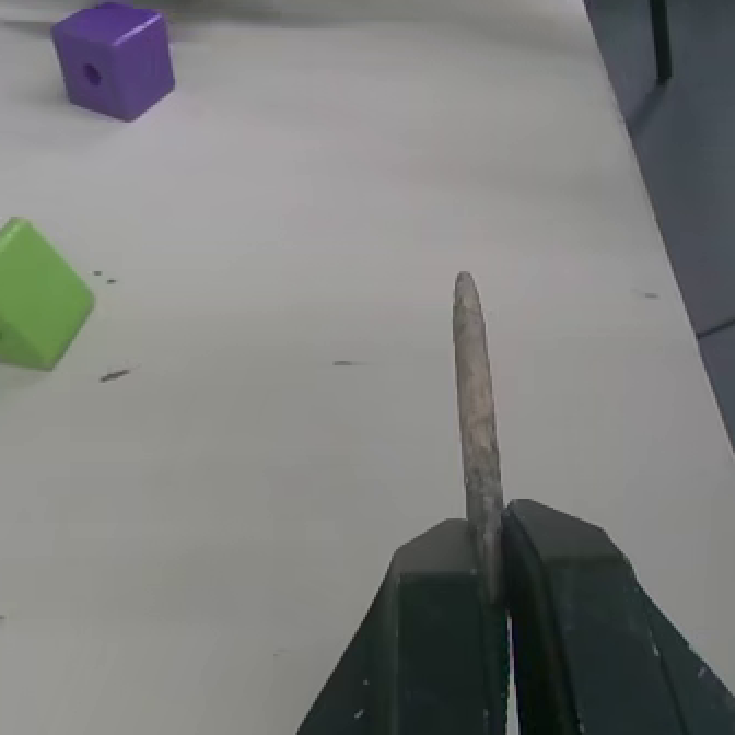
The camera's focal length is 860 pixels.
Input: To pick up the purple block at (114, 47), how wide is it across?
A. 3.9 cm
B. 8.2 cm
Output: A.
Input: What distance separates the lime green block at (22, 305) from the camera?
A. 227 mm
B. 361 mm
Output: A.
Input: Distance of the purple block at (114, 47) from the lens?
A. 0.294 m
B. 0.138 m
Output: A.
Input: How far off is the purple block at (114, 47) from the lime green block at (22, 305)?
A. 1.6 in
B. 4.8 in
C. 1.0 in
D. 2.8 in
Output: B.
